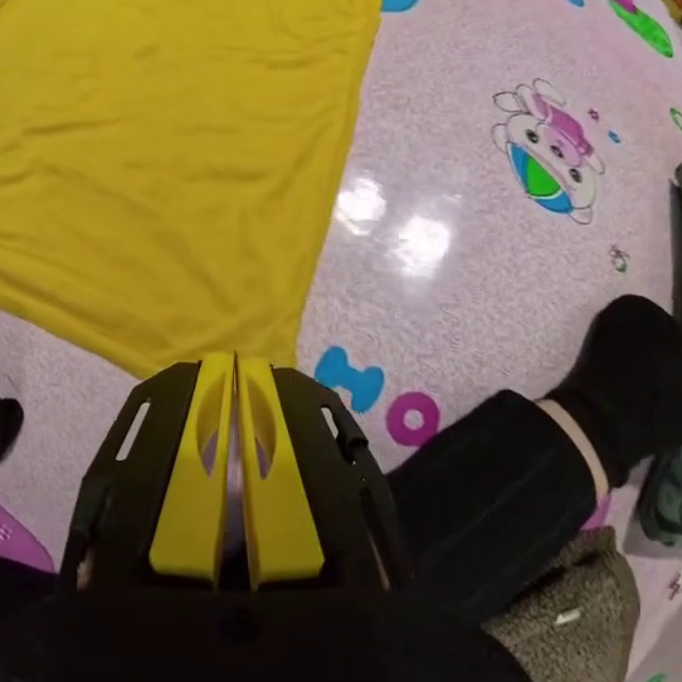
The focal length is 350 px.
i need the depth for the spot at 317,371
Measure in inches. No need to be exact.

about 10 inches

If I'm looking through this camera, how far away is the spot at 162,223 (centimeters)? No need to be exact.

about 24 centimeters

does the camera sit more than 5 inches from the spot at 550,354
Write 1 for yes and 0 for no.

1

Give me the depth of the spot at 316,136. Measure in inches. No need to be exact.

about 10 inches

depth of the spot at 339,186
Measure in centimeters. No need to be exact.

about 26 centimeters

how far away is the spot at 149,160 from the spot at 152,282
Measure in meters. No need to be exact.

about 0.11 meters

